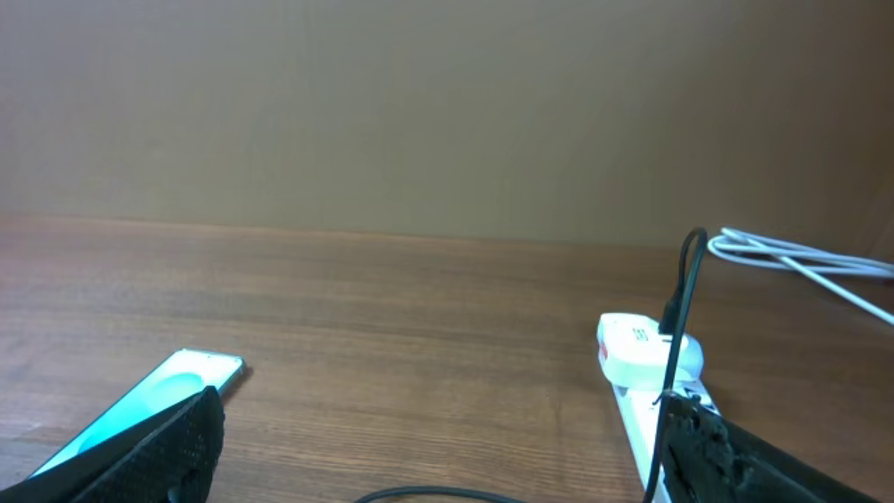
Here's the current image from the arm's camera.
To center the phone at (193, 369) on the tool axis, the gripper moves 0.206 m left and 0.172 m down.
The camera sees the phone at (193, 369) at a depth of 0.370 m.
